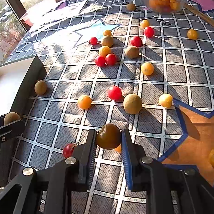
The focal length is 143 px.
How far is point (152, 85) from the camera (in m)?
0.214
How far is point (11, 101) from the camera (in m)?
0.271
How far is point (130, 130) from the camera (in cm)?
18.4
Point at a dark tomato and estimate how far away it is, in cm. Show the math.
Position in the image: (108, 136)
Opposite edges: (108, 123), (108, 149)
Size in the image = 149 - 123 = 26 px
Physical size: about 2.1 cm
Depth = focal length * physical size / size in the image = 143 * 2.1 / 26 = 11.6 cm
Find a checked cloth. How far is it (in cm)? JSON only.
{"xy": [204, 79], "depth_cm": 19.5}
